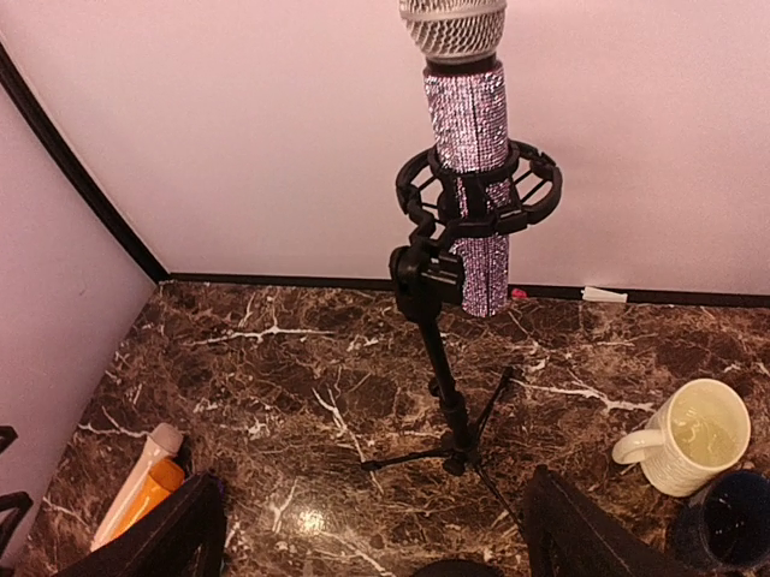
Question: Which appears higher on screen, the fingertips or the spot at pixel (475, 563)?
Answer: the fingertips

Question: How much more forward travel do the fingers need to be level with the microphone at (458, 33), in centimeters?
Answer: 12.6 centimeters

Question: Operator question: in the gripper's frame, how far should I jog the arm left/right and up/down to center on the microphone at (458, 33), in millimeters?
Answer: 36 millimeters right, 122 millimeters up

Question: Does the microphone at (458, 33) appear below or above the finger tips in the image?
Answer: above

